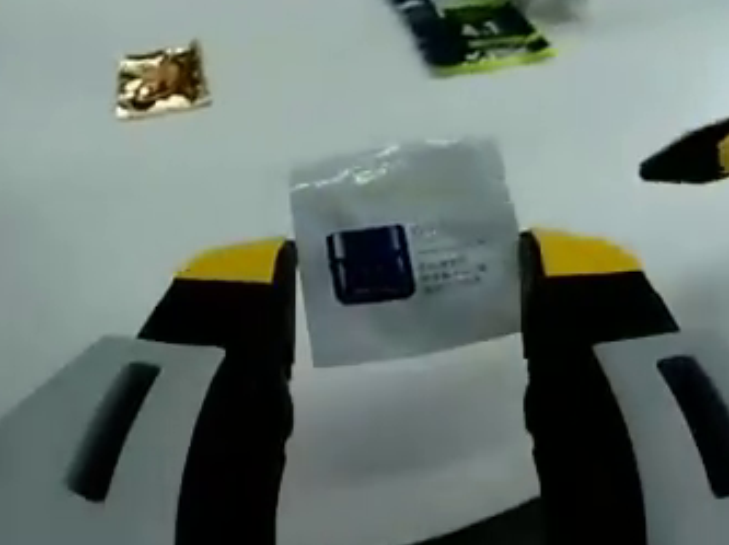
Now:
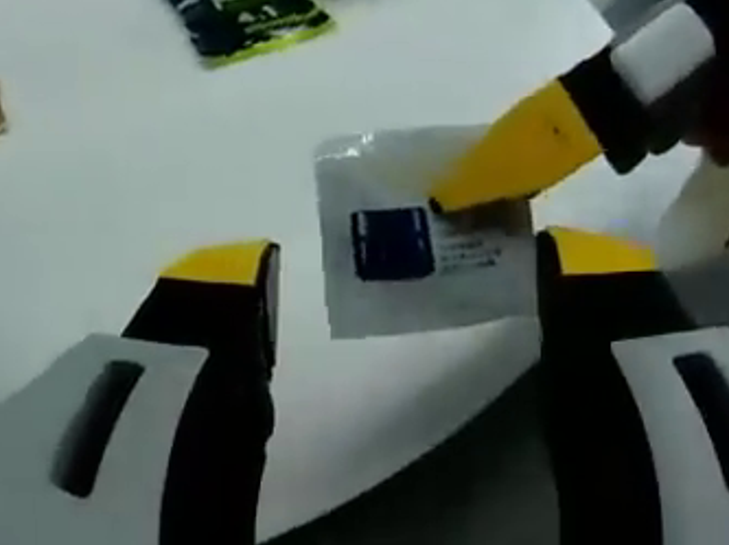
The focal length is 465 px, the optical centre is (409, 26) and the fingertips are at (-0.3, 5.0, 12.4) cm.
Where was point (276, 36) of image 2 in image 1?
[500, 54]
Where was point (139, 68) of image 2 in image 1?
[360, 64]
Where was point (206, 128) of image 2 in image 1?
[433, 137]
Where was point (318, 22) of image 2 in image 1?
[538, 47]
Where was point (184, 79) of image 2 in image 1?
[408, 83]
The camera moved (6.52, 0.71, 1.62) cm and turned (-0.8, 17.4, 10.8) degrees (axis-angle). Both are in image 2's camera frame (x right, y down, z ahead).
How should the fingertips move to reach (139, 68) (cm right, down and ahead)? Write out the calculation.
In image 1: (360, 64)
Lens distortion: too large to triangulate
Estimated depth ≈ 28.7 cm
Right of the camera ≈ -19.0 cm
Down from the camera ≈ 3.0 cm
From the fingertips = (right, down, depth) - fingertips = (-19.0, 3.0, 28.7) - (-0.3, 5.0, 12.4) = (-18.7, -2.0, 16.3) cm
Between the fingers? no
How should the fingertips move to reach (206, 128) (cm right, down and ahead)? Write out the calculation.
In image 1: (433, 137)
Lens distortion: too large to triangulate
Estimated depth ≈ 25.9 cm
Right of the camera ≈ -12.3 cm
Down from the camera ≈ 6.2 cm
From the fingertips = (right, down, depth) - fingertips = (-12.3, 6.2, 25.9) - (-0.3, 5.0, 12.4) = (-12.0, 1.2, 13.5) cm
Between the fingers? no
